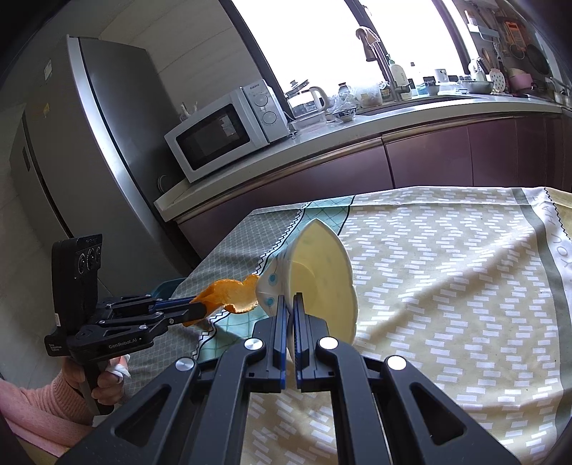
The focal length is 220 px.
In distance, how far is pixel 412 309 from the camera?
163 mm

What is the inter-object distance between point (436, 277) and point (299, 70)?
4.134ft

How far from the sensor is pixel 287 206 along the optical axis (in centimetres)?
43.6

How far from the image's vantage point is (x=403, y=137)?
51.6 centimetres

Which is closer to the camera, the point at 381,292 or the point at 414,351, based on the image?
the point at 414,351

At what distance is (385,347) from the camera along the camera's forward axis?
151mm

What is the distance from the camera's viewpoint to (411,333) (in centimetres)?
15.0

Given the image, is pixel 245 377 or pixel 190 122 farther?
pixel 190 122

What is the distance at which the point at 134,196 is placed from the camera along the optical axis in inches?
23.17

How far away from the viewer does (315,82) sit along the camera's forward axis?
0.83m

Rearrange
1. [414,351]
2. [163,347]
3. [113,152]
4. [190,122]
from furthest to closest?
[190,122]
[113,152]
[163,347]
[414,351]

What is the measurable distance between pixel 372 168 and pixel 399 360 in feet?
2.02

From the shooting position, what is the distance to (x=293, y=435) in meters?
0.12

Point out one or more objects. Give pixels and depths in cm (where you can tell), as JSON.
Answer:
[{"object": "orange peel", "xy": [229, 295], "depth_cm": 20.8}, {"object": "squashed paper cup", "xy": [322, 283], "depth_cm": 14.8}, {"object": "steel fridge", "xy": [82, 150]}]

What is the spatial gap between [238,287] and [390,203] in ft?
0.79

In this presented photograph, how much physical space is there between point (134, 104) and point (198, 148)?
0.40 meters

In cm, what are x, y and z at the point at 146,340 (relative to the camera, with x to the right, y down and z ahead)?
(-11.7, 7.7, 14.3)

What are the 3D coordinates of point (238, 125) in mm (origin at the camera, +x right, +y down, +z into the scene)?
(-174, -439, 687)
